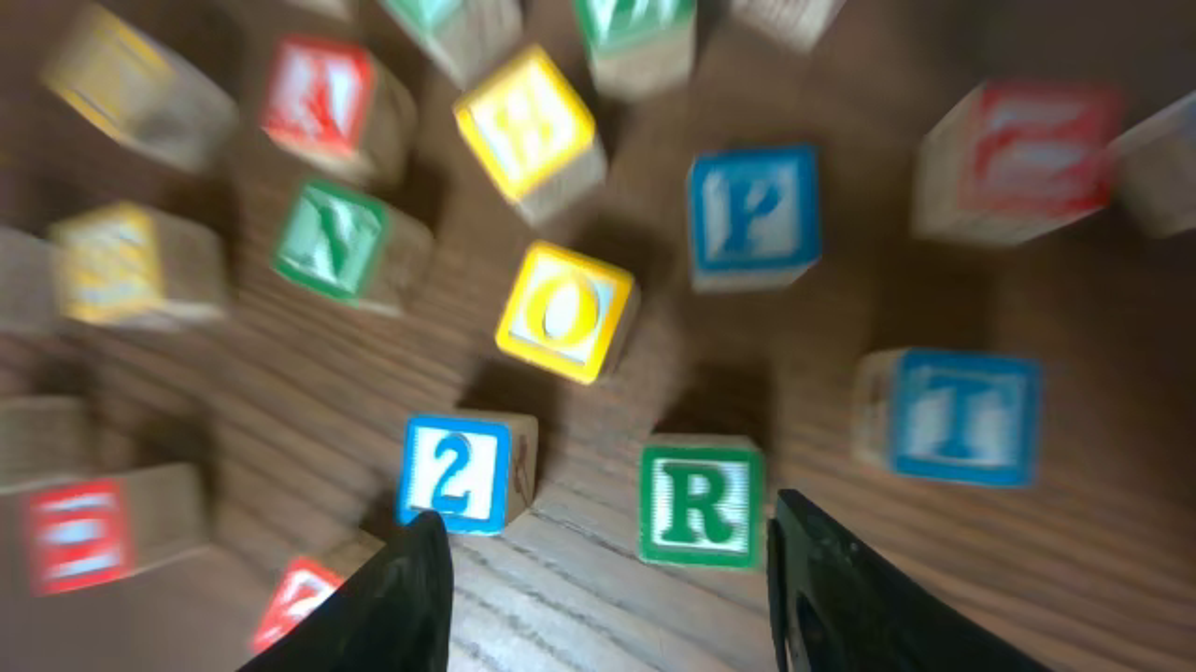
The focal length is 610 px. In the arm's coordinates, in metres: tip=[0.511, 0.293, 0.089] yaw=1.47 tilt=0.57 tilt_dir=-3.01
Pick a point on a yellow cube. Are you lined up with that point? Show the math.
Yellow cube: at (574, 295)
Spot straight below the gripper: (628, 500)
Offset right in the picture ≈ -0.013 m
Offset up in the picture ≈ 0.053 m
Picture right, in the arm's axes = (cos(yaw), sin(yaw)) = (cos(1.47), sin(1.47)) = (0.101, 0.995)
Picture up, in the arm's axes = (-sin(yaw), cos(yaw)) = (-0.995, 0.101)
Move = offset right * picture right + offset up * picture up = -0.013 * (0.101, 0.995) + 0.053 * (-0.995, 0.101) = (-0.054, -0.008) m
Target = tip + move = (0.511, 0.293) + (-0.054, -0.008) = (0.457, 0.285) m
Distance to move = sqrt((-0.054)^2 + (-0.008)^2) = 0.055 m
Lined up (within 0.02 m)? 0.055 >= 0.02, so no
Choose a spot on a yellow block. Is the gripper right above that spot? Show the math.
Yellow block: at (526, 120)
Spot straight below the gripper: (628, 500)
Offset right in the picture ≈ -0.027 m
Offset up in the picture ≈ 0.102 m
Picture right, in the arm's axes = (cos(yaw), sin(yaw)) = (cos(1.47), sin(1.47)) = (0.101, 0.995)
Picture up, in the arm's axes = (-sin(yaw), cos(yaw)) = (-0.995, 0.101)
Move = offset right * picture right + offset up * picture up = -0.027 * (0.101, 0.995) + 0.102 * (-0.995, 0.101) = (-0.104, -0.017) m
Target = tip + move = (0.511, 0.293) + (-0.104, -0.017) = (0.407, 0.276) m
Distance to move = sqrt((-0.104)^2 + (-0.017)^2) = 0.105 m
Lined up (within 0.02 m)? 0.105 >= 0.02, so no
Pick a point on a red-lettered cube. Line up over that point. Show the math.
Red-lettered cube: at (1015, 176)
Spot straight below the gripper: (628, 500)
Offset right in the picture ≈ 0.095 m
Offset up in the picture ≈ 0.080 m
Picture right, in the arm's axes = (cos(yaw), sin(yaw)) = (cos(1.47), sin(1.47)) = (0.101, 0.995)
Picture up, in the arm's axes = (-sin(yaw), cos(yaw)) = (-0.995, 0.101)
Move = offset right * picture right + offset up * picture up = 0.095 * (0.101, 0.995) + 0.080 * (-0.995, 0.101) = (-0.070, 0.103) m
Target = tip + move = (0.511, 0.293) + (-0.070, 0.103) = (0.441, 0.396) m
Distance to move = sqrt((-0.070)^2 + 0.103^2) = 0.125 m
Lined up before the move (within 0.02 m)? 0.125 >= 0.02, so no
